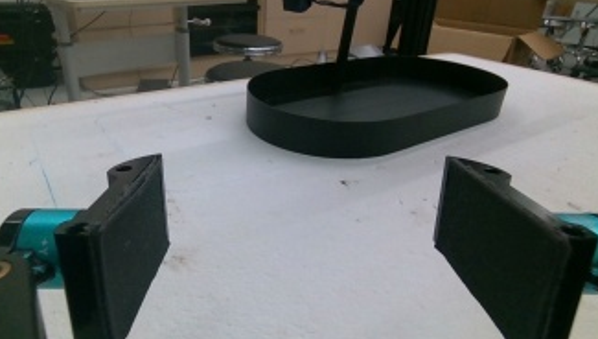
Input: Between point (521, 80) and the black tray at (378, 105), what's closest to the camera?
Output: The black tray at (378, 105)
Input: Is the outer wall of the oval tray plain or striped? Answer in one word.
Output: Plain
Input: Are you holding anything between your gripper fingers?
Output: No, there is nothing between my gripper fingers.
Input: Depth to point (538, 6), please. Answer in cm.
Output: 177.3 centimetres
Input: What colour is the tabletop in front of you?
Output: White
